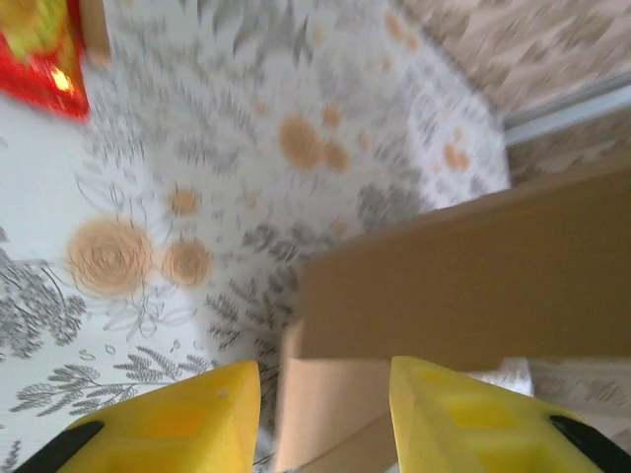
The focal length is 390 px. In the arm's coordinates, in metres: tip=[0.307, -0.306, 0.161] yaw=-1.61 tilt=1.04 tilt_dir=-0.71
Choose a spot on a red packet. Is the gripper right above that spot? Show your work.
Red packet: at (35, 54)
Spot straight below the gripper: (115, 366)
Error right in the picture ≈ -0.060 m
Error up in the picture ≈ 0.139 m
Picture right, in the arm's axes = (cos(yaw), sin(yaw)) = (cos(-1.61), sin(-1.61)) = (-0.039, -0.999)
Picture up, in the arm's axes = (-sin(yaw), cos(yaw)) = (0.999, -0.039)
Move = error right * picture right + error up * picture up = -0.060 * (-0.039, -0.999) + 0.139 * (0.999, -0.039) = (0.141, 0.055) m
Target = tip + move = (0.307, -0.306) + (0.141, 0.055) = (0.448, -0.251) m
Length of the move = sqrt(0.141^2 + 0.055^2) = 0.151 m
Lined up (within 0.02 m)? 0.151 >= 0.02, so no
